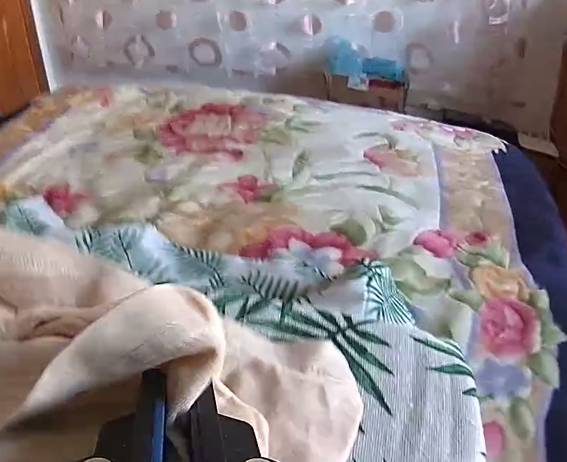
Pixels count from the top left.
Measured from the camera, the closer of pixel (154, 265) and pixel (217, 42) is pixel (154, 265).
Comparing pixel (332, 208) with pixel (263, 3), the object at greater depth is pixel (263, 3).
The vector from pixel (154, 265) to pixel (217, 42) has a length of 143 cm.
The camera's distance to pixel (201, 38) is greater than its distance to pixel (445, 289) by 112 cm.
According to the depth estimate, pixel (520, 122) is 164 cm from the camera.
